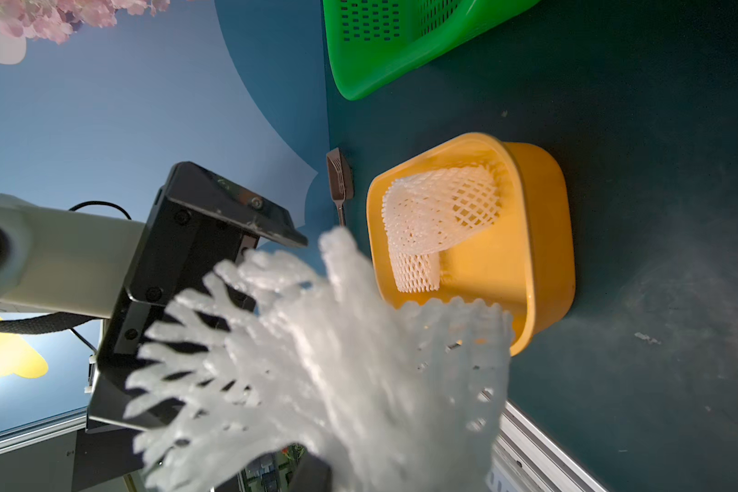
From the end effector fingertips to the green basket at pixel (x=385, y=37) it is 39 centimetres.
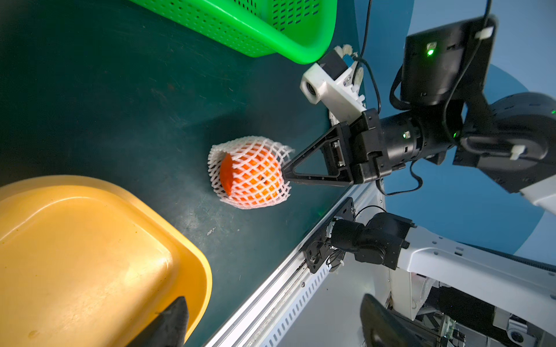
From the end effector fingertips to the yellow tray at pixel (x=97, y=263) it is 19 centimetres.
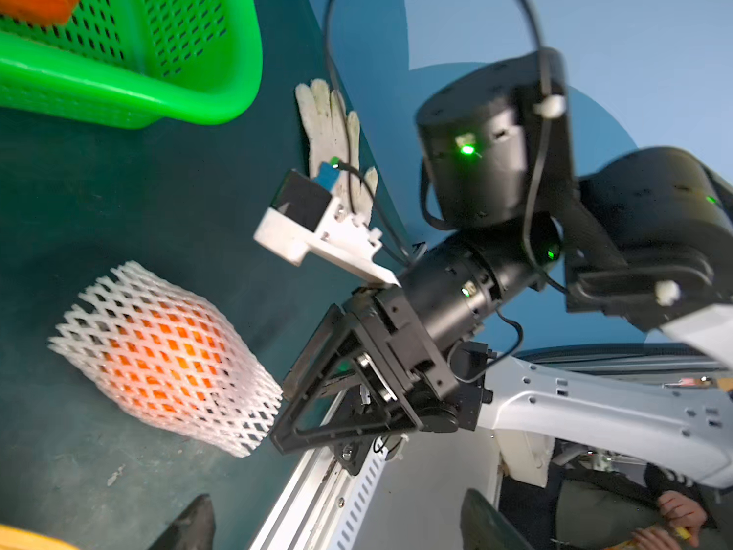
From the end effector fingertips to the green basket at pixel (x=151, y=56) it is 31 centimetres.
